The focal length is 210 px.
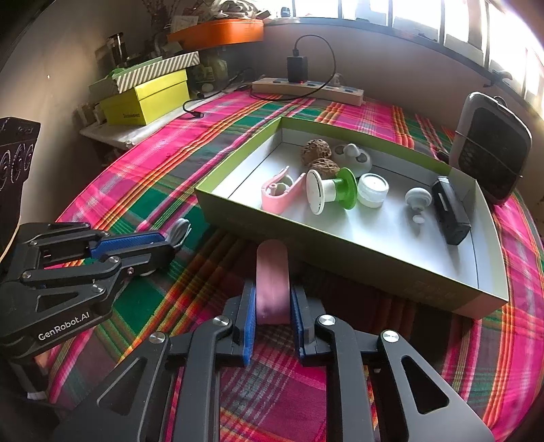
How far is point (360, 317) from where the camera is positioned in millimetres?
111

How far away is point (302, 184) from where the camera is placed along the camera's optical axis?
16.9cm

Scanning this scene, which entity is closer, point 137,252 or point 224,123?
point 137,252

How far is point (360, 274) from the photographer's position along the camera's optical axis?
4.60 inches

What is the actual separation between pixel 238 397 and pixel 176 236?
11.8 cm

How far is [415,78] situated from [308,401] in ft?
2.03

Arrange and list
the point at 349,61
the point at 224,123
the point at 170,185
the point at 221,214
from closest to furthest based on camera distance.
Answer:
the point at 221,214 → the point at 170,185 → the point at 224,123 → the point at 349,61

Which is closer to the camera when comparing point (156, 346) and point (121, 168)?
point (156, 346)

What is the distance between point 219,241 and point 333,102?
0.37 metres

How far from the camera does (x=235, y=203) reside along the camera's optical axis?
0.407 ft

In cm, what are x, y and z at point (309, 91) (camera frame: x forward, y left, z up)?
(36.9, -8.4, 28.9)

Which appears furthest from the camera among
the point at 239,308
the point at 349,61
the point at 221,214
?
the point at 349,61

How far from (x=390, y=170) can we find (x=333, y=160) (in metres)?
0.07

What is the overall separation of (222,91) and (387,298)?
0.57m

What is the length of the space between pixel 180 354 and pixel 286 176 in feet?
0.49

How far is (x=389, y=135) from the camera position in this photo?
26.2 centimetres

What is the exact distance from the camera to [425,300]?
10.4cm

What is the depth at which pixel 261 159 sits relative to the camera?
208mm

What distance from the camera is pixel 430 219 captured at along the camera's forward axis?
0.501ft

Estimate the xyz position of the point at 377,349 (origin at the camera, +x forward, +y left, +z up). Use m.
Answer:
(0.063, -0.041, -0.046)

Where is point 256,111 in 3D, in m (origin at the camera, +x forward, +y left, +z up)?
(0.323, 0.024, 0.203)

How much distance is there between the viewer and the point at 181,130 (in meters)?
0.30

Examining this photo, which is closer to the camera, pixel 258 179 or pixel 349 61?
pixel 258 179
